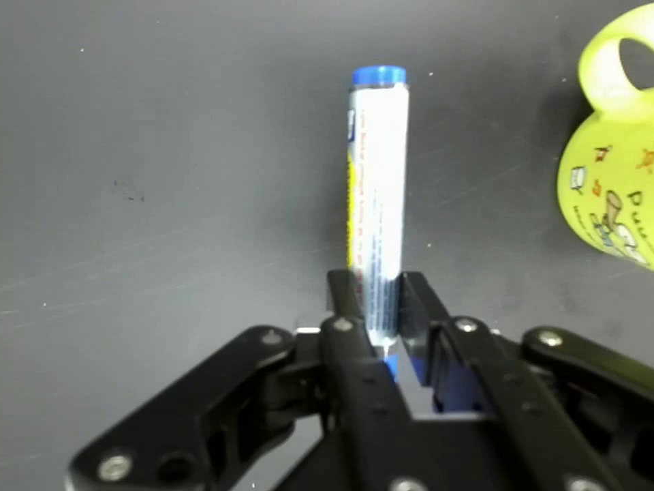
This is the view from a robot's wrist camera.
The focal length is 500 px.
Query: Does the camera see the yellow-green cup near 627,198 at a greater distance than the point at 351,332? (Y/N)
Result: Y
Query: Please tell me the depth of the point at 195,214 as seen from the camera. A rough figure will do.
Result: 11 inches
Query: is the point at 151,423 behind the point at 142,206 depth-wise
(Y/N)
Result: N
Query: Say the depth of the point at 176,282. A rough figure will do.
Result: 11 inches
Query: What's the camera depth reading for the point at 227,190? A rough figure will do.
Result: 11 inches
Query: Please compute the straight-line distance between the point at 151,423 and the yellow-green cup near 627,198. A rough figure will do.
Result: 8 inches
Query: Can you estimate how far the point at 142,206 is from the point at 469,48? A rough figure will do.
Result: 8 inches
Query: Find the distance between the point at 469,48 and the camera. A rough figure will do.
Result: 10 inches
